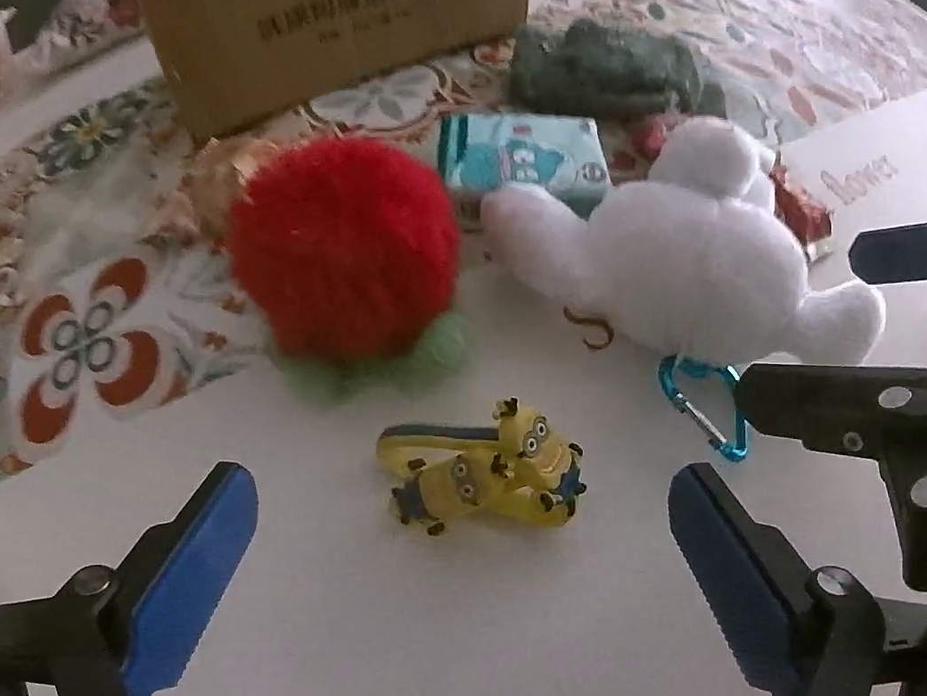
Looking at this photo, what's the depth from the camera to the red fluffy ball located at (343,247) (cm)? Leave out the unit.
14.6
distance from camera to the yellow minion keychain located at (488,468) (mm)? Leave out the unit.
131
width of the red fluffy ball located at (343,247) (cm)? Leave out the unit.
6.9
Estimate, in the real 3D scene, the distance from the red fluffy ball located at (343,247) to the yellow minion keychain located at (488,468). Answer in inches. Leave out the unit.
2.7
